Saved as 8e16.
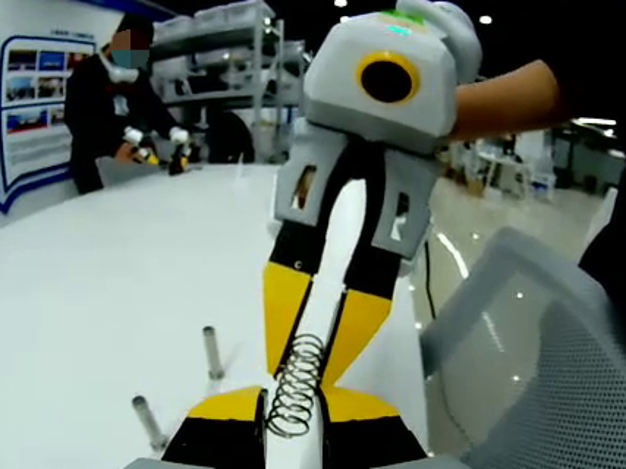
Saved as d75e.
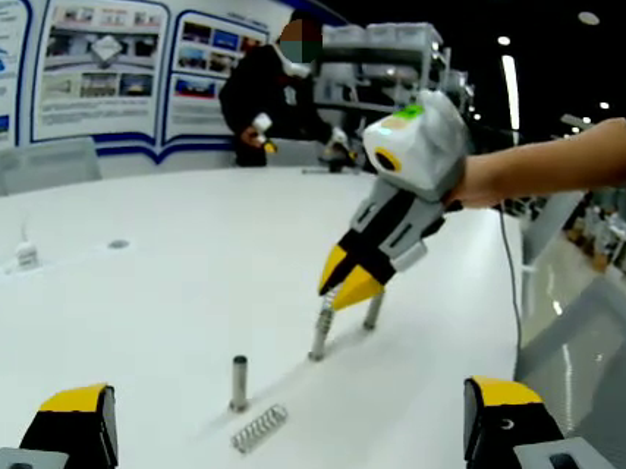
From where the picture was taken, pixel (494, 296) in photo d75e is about 501 mm away.
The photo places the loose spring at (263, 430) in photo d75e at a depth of 208 mm.
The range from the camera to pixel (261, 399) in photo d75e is 242 mm.
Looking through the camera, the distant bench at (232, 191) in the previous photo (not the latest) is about 1026 mm away.
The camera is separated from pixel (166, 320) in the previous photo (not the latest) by 347 mm.
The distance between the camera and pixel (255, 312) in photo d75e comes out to 367 mm.
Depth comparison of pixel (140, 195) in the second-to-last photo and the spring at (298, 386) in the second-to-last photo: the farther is pixel (140, 195) in the second-to-last photo.
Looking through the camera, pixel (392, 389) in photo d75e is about 276 mm away.
